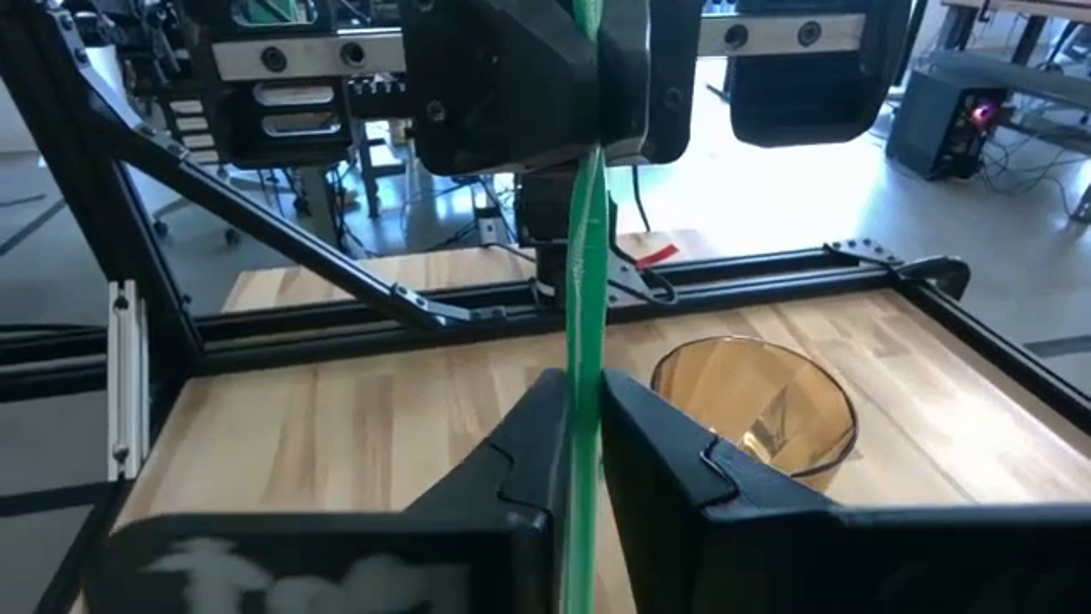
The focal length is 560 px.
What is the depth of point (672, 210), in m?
2.715
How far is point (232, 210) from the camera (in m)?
0.434
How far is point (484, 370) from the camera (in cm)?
50.7
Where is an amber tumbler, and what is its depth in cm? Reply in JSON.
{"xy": [752, 389], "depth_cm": 29.0}
